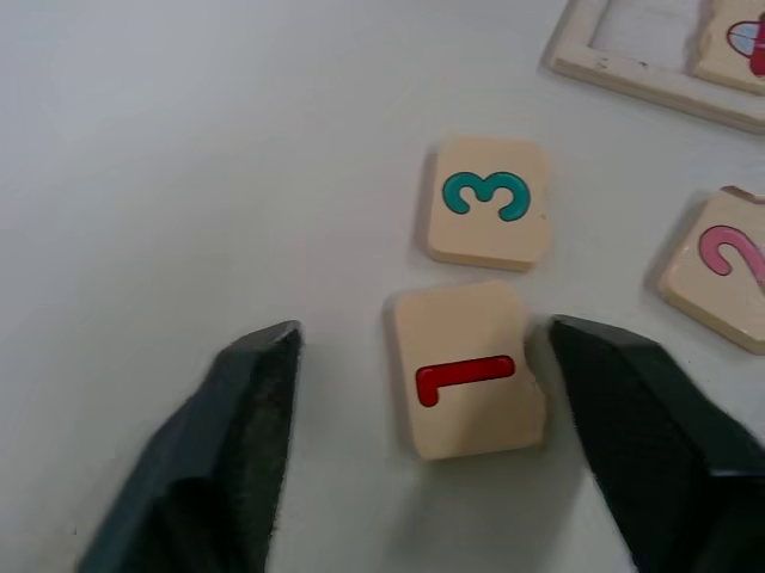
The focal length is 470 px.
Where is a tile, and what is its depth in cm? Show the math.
Pixel: (473, 394)
Opposite edges: (457, 286), (483, 451)
Apparent span = sqrt((483 - 457)^2 + (451 - 286)^2) = 167 px
Physical span: about 3.5 cm
Depth = focal length * physical span / apparent span = 470 * 3.5 / 167 = 9.9 cm
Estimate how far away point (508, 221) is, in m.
0.111
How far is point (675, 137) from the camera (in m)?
0.122
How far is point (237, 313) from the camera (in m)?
0.107
